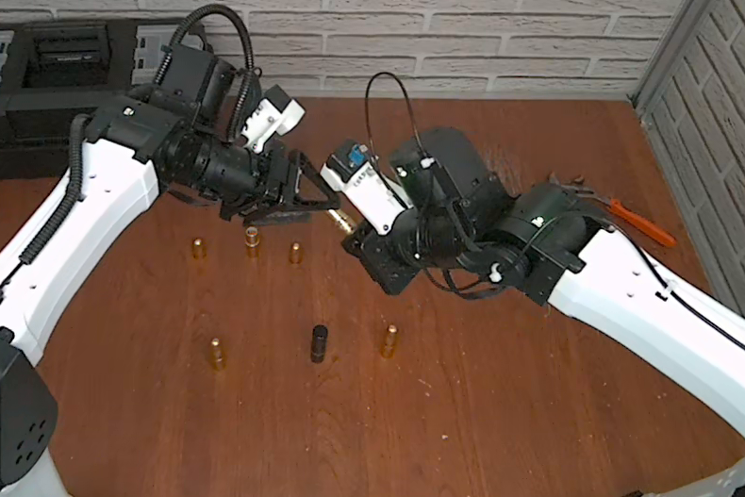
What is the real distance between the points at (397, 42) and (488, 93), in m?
0.22
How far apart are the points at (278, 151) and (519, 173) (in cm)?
59.5
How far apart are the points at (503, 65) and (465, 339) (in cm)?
52.7
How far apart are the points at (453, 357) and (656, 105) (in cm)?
66.7
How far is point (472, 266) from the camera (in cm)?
54.3
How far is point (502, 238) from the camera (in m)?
0.51
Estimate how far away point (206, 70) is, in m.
0.64
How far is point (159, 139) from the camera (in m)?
0.56
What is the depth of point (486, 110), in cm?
121.8
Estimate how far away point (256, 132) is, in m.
0.73
